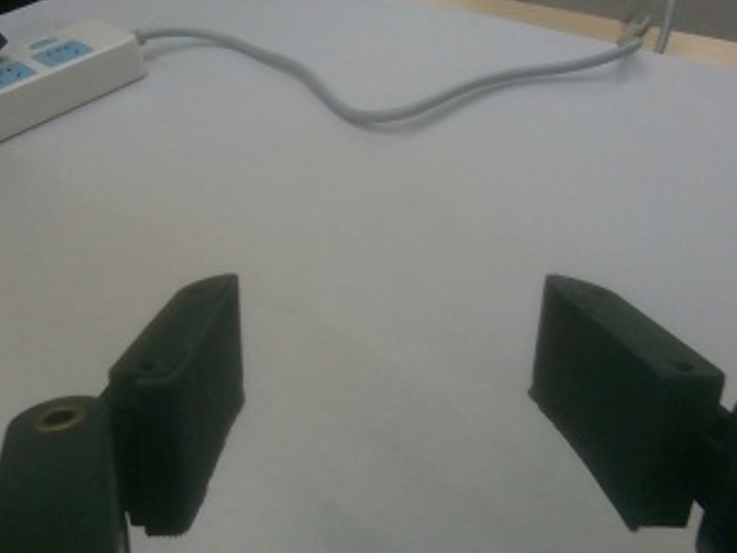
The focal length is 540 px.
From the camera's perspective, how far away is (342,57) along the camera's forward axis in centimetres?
39.2

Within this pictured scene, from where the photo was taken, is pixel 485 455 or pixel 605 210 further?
pixel 605 210

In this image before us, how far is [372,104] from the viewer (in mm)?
347

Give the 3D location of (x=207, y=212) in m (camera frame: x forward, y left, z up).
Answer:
(0.277, 0.085, 0.033)

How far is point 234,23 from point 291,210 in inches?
9.80

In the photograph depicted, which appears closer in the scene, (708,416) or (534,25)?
(708,416)

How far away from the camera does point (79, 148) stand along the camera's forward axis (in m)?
0.318

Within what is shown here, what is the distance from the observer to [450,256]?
254 millimetres

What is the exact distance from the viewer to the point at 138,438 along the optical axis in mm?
68

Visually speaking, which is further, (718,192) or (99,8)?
(99,8)

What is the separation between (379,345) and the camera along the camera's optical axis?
0.221 meters

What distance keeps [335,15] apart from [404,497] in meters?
0.393

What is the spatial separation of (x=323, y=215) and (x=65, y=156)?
17.0cm

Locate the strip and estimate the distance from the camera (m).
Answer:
[8, 84], 0.325 m

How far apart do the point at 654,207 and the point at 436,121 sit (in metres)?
0.132

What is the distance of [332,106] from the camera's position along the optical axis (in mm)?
340

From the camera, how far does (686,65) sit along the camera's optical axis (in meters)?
0.374

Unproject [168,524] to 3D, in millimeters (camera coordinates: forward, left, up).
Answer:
(72, 28, -34)
